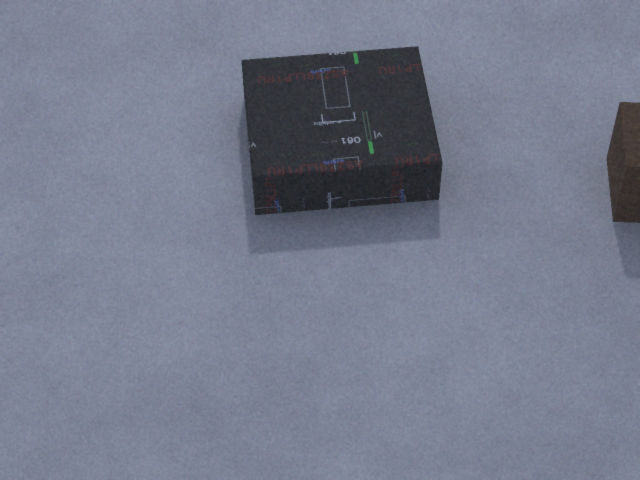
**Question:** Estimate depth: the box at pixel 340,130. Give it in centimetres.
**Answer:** 62.6 cm.

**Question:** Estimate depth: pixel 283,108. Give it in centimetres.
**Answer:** 63.5 cm.

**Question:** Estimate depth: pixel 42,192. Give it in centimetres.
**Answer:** 64.1 cm.

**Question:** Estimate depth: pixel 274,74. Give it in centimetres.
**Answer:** 64.9 cm.

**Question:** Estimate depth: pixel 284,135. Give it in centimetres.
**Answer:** 62.5 cm.

